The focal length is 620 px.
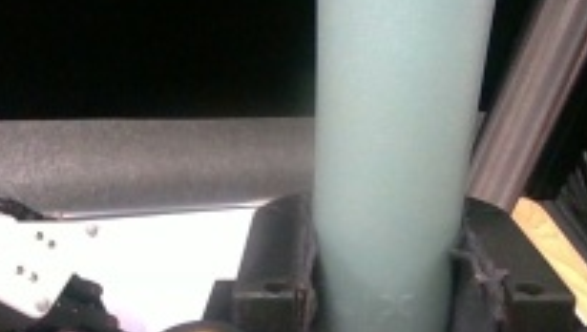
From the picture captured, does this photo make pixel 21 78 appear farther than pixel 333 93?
Yes

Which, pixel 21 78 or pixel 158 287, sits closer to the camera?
pixel 158 287

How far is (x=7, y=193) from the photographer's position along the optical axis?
1297 mm

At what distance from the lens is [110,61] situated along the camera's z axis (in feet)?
4.22

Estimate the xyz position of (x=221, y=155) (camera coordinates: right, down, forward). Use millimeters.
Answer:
(-165, -21, 1466)

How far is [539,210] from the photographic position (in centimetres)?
61.9

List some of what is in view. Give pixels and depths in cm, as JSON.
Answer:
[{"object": "teal handle", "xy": [402, 78], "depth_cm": 8.1}]

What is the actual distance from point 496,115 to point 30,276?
22.1cm

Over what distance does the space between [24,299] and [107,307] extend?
0.17 metres

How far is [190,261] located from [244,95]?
0.99m

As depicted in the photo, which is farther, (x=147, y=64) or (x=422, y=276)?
(x=147, y=64)

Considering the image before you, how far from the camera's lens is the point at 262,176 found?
1.43m

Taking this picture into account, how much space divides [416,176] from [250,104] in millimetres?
1387

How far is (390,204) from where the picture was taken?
0.282 feet

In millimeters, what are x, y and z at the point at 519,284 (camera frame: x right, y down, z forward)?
(28, 15, 75)

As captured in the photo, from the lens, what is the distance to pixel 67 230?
306 millimetres

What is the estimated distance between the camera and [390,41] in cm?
8.0

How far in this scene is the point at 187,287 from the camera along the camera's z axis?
0.46 meters
